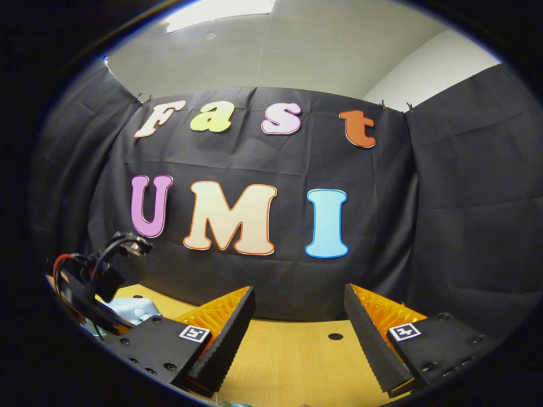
The distance between the camera and the surface at [271, 188] comes out to 29.2 inches.
Measured from the camera, the surface at [278, 85] is 75.9 inches away.
From the surface at [268, 207] to the surface at [429, 107] it is 44.3 inches.
